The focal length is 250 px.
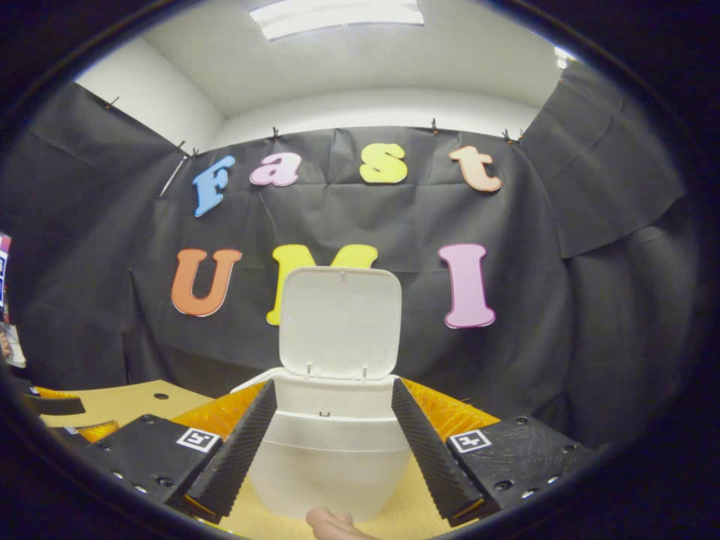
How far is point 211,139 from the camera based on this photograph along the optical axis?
1448 millimetres

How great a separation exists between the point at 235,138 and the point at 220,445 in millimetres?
2110

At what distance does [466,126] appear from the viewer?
3.956 feet

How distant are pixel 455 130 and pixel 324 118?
100.2 centimetres

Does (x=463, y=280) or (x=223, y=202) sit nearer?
(x=463, y=280)

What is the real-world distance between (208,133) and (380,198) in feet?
5.788

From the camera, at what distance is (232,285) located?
0.752 meters

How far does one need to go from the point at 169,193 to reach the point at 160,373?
3.148 ft

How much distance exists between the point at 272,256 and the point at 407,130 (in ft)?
2.873

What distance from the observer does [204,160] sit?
3.072ft

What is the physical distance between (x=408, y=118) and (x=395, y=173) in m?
0.942

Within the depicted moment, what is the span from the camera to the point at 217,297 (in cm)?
73.0

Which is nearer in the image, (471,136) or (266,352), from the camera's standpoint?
(266,352)

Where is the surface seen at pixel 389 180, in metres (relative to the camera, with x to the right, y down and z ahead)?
(0.117, -0.383, 0.847)

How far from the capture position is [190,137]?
122.2 cm

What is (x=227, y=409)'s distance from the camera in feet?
0.295

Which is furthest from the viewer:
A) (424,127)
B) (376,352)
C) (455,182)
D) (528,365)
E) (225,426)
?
(424,127)

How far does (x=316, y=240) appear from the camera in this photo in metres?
0.784

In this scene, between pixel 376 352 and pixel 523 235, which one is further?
pixel 523 235

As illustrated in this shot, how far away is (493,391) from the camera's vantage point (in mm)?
600

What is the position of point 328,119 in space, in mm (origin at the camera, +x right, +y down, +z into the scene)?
(-192, -1242, 1407)

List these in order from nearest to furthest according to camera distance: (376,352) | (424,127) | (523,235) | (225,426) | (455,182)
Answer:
1. (225,426)
2. (376,352)
3. (523,235)
4. (455,182)
5. (424,127)

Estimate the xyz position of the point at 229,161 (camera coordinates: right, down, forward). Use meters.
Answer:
(-0.608, -0.605, 0.921)
